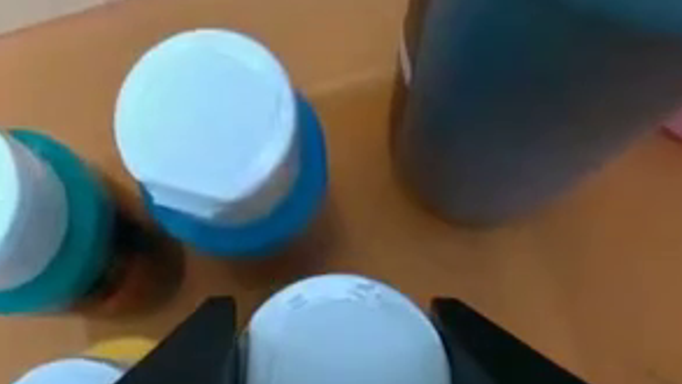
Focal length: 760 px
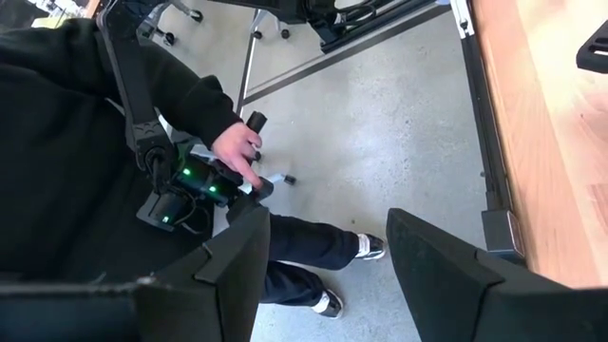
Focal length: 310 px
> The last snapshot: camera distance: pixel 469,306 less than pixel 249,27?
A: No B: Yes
B
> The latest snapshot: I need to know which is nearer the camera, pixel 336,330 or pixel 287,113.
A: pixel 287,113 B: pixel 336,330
B
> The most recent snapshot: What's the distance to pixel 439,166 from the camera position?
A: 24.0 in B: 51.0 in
B
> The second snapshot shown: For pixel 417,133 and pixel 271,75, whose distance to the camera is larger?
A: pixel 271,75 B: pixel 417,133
A
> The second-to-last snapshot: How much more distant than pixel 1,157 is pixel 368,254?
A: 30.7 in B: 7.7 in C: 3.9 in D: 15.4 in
C
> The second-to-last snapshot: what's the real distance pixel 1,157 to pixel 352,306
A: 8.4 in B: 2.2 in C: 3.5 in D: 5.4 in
B
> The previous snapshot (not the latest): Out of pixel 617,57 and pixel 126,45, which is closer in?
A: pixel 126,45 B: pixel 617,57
B
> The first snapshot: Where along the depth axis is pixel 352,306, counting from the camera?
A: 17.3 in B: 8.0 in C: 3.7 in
C
